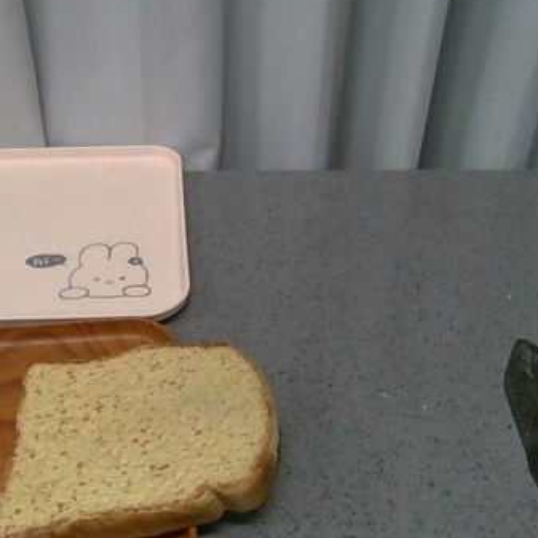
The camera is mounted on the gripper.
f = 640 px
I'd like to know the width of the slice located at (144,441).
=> 141 mm
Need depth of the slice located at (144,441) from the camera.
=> 328 mm
